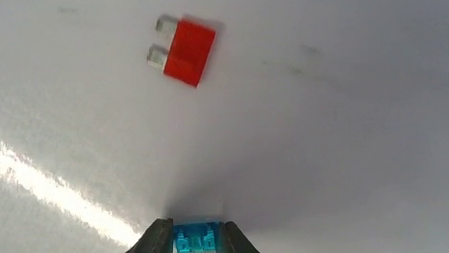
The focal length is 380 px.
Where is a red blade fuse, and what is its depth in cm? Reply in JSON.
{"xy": [183, 62], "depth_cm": 12.4}
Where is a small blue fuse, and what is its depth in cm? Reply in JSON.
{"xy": [193, 238], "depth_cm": 14.8}
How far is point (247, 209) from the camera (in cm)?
14.9
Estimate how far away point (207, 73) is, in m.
0.127
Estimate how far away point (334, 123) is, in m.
0.133
